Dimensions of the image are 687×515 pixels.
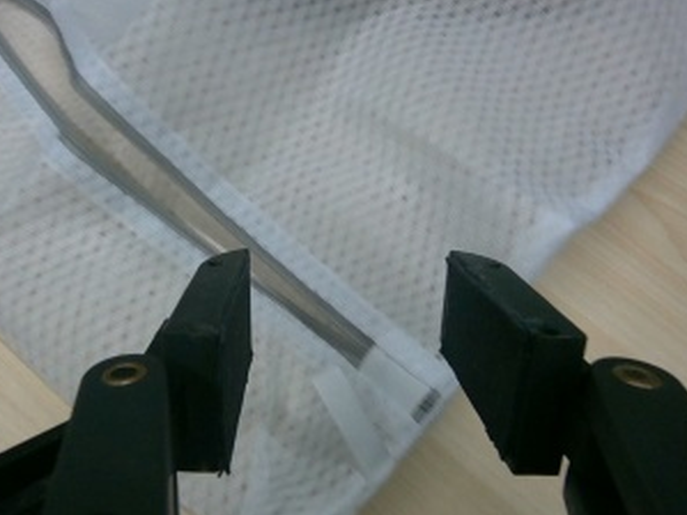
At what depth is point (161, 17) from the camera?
0.727 feet

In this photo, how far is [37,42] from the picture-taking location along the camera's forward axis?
238 mm

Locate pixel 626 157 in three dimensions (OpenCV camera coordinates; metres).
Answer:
(0.132, -0.047, 0.245)

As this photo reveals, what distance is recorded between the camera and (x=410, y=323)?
20.3cm

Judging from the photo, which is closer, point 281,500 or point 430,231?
point 281,500

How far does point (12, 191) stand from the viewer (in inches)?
8.19

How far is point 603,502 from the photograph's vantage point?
2.61 inches

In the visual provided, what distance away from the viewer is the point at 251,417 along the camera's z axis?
0.605 ft

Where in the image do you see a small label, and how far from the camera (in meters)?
(421,401), 0.193 meters

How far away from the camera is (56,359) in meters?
0.185

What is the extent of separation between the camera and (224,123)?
227 millimetres

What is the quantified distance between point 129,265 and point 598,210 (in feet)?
0.677

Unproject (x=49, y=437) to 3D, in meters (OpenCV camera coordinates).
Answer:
(-0.039, 0.024, 0.063)

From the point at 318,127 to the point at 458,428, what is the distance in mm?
143

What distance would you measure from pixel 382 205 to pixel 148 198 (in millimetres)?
103

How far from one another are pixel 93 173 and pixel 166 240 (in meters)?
0.048

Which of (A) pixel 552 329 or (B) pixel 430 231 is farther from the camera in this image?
(B) pixel 430 231

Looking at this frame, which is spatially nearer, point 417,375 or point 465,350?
point 465,350
